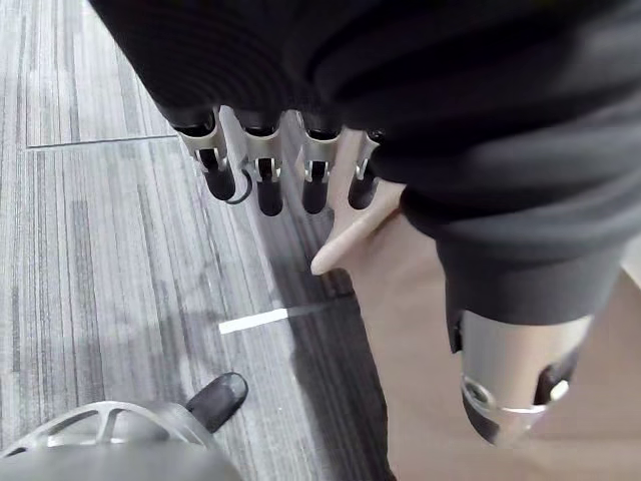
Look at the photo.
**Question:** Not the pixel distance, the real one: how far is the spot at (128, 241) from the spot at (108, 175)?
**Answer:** About 6.4 inches apart.

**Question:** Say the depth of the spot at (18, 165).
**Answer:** It's 24.1 inches away.

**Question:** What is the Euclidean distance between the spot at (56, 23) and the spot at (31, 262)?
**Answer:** ~26.0 inches

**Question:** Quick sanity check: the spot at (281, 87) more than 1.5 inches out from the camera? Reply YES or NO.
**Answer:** YES

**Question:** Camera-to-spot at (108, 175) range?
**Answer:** Roughly 25.5 inches from the viewpoint.

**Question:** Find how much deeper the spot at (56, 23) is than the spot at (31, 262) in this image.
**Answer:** Around 8.4 inches, I think.

